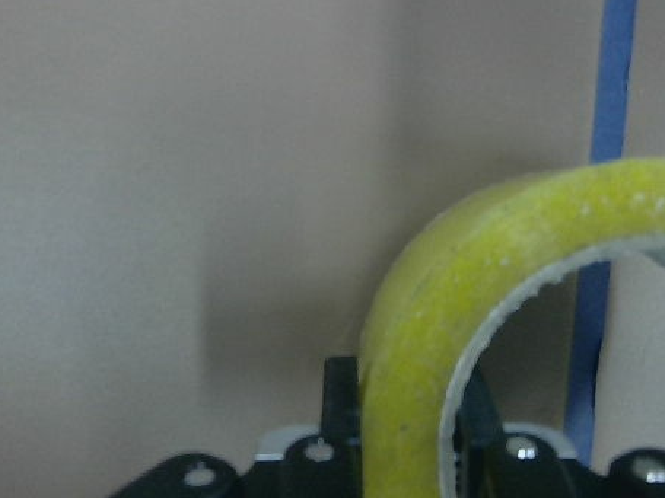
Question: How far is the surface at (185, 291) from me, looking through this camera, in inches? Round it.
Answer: Close to 7 inches.

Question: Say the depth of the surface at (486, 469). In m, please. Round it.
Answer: I'd estimate 0.11 meters.

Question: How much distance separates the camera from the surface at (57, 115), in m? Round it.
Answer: Approximately 0.16 meters.

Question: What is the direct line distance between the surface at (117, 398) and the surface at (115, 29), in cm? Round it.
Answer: Looks like 9 centimeters.

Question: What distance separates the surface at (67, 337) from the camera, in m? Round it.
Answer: Its depth is about 0.17 meters.

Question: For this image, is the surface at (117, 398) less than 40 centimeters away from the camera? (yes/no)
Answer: Yes

